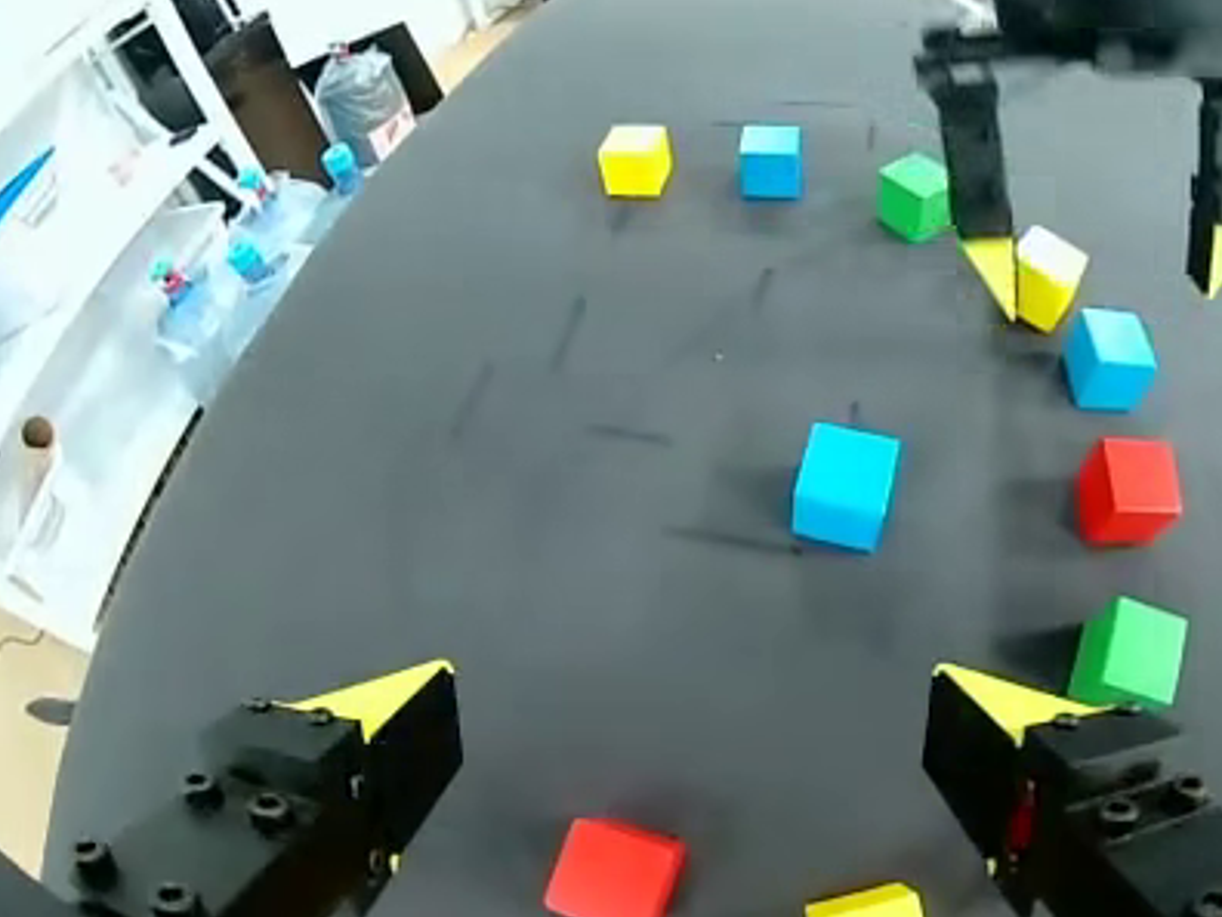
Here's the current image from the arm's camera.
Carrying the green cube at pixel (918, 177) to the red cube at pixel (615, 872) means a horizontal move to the left in the frame.
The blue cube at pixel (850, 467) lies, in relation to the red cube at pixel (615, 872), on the right side of it in the image.
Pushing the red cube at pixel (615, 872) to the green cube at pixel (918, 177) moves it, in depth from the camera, farther
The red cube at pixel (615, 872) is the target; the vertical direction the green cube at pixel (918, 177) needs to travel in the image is down.
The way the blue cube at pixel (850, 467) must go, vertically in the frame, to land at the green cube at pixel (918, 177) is up.
